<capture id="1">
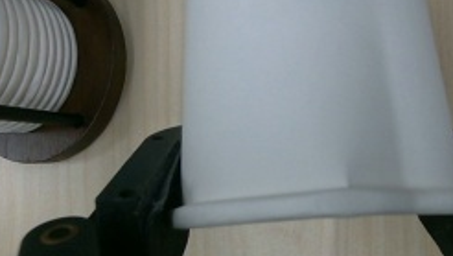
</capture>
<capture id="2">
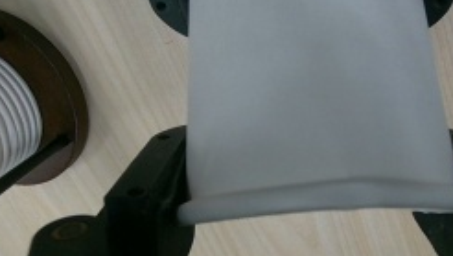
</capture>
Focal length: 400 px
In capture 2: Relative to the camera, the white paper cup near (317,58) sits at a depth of 0.051 metres.
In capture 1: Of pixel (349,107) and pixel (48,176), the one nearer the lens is pixel (349,107).
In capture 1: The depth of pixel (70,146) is 0.216 metres.
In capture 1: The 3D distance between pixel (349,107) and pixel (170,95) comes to 0.151 metres.
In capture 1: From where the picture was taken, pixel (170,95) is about 0.208 metres away.
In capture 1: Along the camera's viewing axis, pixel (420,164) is 0.066 metres out.
